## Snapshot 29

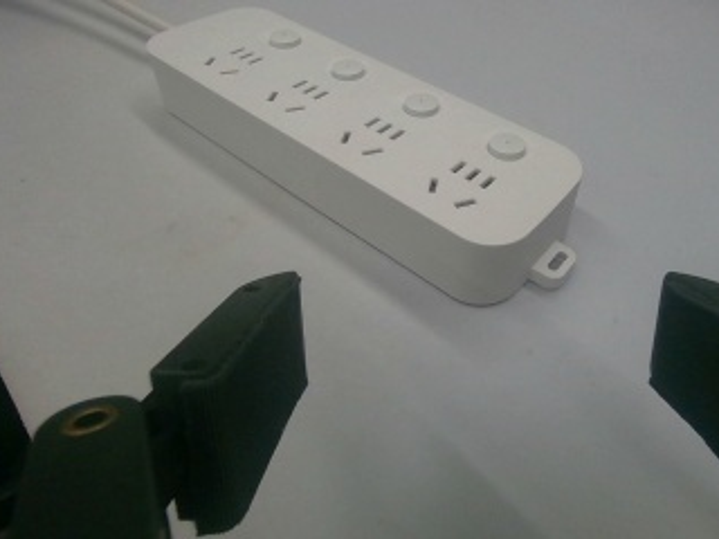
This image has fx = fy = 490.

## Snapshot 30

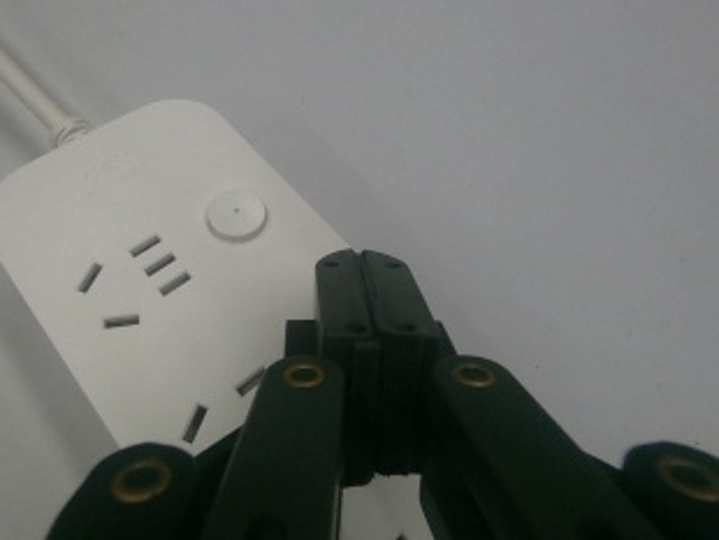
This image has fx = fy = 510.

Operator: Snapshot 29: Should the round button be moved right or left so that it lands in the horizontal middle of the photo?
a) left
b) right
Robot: a
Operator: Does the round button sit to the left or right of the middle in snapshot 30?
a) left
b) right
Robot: a
